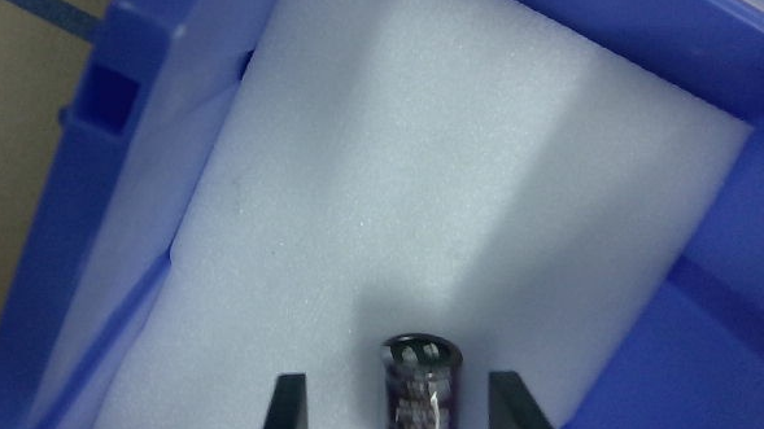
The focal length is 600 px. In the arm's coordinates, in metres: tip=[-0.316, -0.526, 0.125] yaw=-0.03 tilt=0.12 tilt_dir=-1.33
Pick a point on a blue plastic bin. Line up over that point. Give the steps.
Blue plastic bin: pixel (140, 92)
Going straight down, the gripper lands at: (375, 288)
Error right in the picture ≈ -0.057 m
Error up in the picture ≈ 0.084 m
Picture right, in the arm's axes = (cos(yaw), sin(yaw)) = (cos(-0.03), sin(-0.03)) = (1.000, -0.030)
Picture up, in the arm's axes = (-sin(yaw), cos(yaw)) = (0.030, 1.000)
Move = error right × picture right + error up × picture up = -0.057 × (1.000, -0.030) + 0.084 × (0.030, 1.000) = (-0.054, 0.086) m
Target = tip + move = (-0.316, -0.526) + (-0.054, 0.086) = (-0.370, -0.440) m
Distance to move = √((-0.054)² + 0.086²) = 0.102 m
Lined up already (within 0.02 m)? 0.102 ≥ 0.02, so no
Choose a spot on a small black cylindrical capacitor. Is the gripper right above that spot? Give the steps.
Small black cylindrical capacitor: pixel (420, 411)
Going straight down, the gripper lands at: (375, 288)
Error right in the picture ≈ 0.013 m
Error up in the picture ≈ -0.036 m
Picture right, in the arm's axes = (cos(yaw), sin(yaw)) = (cos(-0.03), sin(-0.03)) = (1.000, -0.030)
Picture up, in the arm's axes = (-sin(yaw), cos(yaw)) = (0.030, 1.000)
Move = error right × picture right + error up × picture up = 0.013 × (1.000, -0.030) + (-0.036) × (0.030, 1.000) = (0.012, -0.036) m
Target = tip + move = (-0.316, -0.526) + (0.012, -0.036) = (-0.304, -0.562) m
Distance to move = √(0.012² + (-0.036)²) = 0.038 m
Lined up (within 0.02 m)? 0.038 ≥ 0.02, so no
